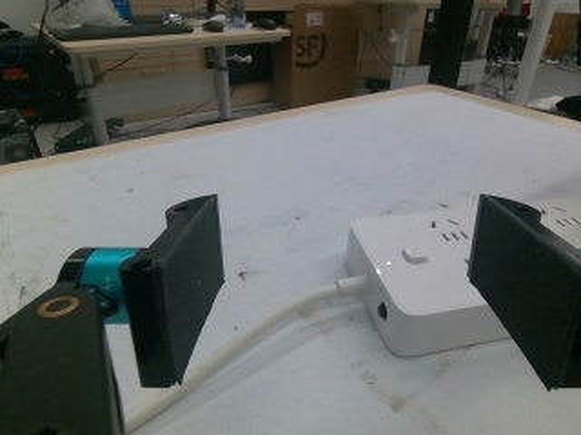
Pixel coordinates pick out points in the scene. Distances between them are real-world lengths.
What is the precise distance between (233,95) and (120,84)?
36.64 inches

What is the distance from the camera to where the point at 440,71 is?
1387 mm

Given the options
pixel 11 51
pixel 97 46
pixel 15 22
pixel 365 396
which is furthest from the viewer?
pixel 15 22

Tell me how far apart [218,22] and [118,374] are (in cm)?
151.9

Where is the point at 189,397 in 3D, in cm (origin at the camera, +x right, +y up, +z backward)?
(-4.5, -8.1, -17.9)

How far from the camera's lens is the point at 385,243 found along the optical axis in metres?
0.225

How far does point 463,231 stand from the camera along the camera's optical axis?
9.38 inches

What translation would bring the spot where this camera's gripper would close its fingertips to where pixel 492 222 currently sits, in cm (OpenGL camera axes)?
(3.7, 0.1, 1.0)

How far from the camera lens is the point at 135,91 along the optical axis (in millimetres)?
1752

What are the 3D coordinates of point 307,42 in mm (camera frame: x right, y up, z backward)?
(110, 1084, -2429)

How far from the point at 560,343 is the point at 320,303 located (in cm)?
16.1

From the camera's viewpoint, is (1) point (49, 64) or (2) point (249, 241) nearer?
(2) point (249, 241)

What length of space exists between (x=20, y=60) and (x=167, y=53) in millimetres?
789

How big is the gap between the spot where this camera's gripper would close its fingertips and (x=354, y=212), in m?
0.205

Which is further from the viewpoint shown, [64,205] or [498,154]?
[498,154]

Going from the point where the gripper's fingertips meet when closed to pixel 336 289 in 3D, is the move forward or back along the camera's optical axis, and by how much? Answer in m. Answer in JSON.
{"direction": "forward", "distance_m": 0.104}

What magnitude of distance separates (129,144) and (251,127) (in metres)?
0.137

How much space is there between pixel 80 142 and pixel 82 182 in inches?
75.51

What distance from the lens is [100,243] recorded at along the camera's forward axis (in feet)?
0.914

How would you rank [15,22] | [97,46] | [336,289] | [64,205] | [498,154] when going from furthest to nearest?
[15,22]
[97,46]
[498,154]
[64,205]
[336,289]

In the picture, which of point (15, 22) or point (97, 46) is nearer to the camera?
point (97, 46)

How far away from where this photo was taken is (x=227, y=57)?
6.167 feet

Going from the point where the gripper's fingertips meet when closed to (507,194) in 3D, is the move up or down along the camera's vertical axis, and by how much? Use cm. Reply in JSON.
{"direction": "up", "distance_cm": 2.2}

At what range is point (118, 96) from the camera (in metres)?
1.726

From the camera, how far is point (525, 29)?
6.389 feet

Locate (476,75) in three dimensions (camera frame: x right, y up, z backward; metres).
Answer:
(1.191, 0.912, -2.444)

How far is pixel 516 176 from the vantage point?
0.369m
